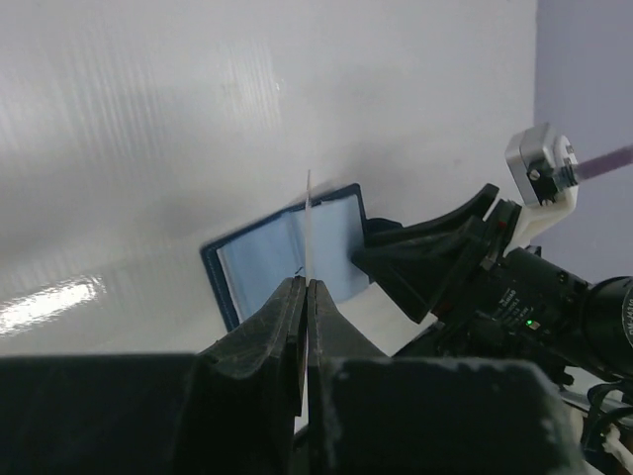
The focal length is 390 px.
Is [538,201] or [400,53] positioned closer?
[538,201]

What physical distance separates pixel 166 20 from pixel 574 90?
0.716m

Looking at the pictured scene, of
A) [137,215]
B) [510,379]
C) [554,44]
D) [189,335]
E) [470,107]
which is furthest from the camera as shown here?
[554,44]

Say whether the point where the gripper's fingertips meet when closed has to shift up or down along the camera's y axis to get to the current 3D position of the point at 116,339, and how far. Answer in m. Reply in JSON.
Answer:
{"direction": "down", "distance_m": 0.050}

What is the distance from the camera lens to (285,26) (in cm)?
30.2

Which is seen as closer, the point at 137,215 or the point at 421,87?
the point at 137,215

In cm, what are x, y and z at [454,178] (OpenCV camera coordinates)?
(17.5, -7.8, 51.3)

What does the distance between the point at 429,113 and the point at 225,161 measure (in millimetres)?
275

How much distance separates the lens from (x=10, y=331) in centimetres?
20.7

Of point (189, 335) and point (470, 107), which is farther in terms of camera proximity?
point (470, 107)

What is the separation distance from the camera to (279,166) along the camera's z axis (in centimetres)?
31.5

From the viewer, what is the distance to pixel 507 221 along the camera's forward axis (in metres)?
0.269

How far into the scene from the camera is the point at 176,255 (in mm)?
266

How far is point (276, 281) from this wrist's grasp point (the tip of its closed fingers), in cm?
17.0

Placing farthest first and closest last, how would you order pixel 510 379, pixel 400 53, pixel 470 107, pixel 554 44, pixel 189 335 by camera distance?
pixel 554 44, pixel 470 107, pixel 400 53, pixel 189 335, pixel 510 379

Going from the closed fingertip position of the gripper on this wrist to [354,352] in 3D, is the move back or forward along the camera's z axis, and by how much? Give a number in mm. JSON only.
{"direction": "back", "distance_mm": 72}

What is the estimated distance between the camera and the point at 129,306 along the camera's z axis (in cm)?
24.8

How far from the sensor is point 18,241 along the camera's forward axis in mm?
204

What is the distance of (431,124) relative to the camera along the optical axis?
1.497 feet

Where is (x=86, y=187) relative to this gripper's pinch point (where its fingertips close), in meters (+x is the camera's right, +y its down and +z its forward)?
(-0.134, -0.045, 0.072)

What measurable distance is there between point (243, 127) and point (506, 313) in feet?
0.769

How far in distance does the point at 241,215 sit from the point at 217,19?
0.138m

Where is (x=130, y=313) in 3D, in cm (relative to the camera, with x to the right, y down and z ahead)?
(-12.7, 5.0, 25.0)

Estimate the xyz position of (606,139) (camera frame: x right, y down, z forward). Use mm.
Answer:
(499, -172, 669)

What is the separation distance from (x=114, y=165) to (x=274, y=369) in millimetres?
213

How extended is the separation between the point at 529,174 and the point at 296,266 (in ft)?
0.613

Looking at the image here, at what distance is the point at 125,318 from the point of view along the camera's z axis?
0.812 ft
